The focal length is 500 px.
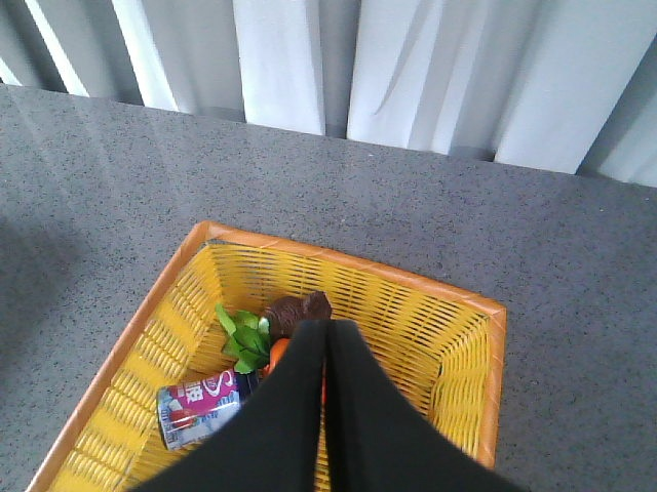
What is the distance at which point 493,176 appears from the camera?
1.958ft

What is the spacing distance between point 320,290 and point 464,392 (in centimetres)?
14.9

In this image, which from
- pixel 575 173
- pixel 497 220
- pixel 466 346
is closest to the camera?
pixel 466 346

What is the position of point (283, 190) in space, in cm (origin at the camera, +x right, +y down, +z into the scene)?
(-4.7, -5.0, 57.7)

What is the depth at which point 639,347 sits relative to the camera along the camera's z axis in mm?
481

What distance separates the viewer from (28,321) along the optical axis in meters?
0.477

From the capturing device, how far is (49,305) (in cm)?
48.7

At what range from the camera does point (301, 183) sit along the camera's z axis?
58.3 centimetres

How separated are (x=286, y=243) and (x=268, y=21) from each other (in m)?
0.233

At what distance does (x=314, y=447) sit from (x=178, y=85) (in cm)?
60.9

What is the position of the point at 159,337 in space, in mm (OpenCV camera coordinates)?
(-136, 85, 417)

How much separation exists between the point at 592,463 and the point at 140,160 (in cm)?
54.5

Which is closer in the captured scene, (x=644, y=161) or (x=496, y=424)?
(x=496, y=424)

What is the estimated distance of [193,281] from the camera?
0.448 metres

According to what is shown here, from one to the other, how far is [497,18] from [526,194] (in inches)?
7.79

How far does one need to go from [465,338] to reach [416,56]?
279 mm

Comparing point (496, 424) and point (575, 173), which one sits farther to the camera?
point (575, 173)

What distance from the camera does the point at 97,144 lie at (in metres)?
0.607

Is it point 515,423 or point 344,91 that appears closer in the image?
point 515,423

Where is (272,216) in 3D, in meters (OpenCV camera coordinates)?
(-0.058, -0.019, 0.555)

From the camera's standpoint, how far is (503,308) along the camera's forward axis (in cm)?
43.2

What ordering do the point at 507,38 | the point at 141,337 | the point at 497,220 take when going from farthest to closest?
the point at 497,220, the point at 507,38, the point at 141,337

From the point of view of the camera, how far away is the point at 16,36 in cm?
62.7
